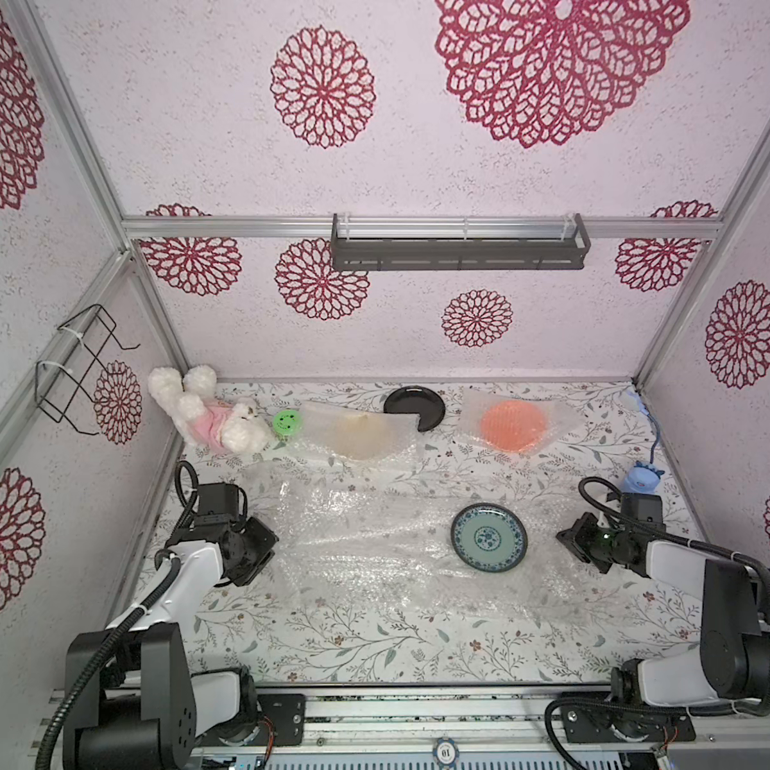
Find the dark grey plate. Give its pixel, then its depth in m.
(412, 398), 1.180 m
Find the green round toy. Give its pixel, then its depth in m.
(288, 422), 1.091 m
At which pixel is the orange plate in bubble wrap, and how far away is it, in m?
(520, 421), 1.108 m
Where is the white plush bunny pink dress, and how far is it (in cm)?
(201, 417), 99.6 cm
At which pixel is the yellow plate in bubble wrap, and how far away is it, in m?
(345, 433), 1.097 m
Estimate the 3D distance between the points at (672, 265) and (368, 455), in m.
0.78
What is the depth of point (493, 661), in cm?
81.2
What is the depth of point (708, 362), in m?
1.04
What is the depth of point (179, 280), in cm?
104.6
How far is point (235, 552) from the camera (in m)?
0.68
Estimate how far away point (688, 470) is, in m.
1.11
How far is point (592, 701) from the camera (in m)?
0.77
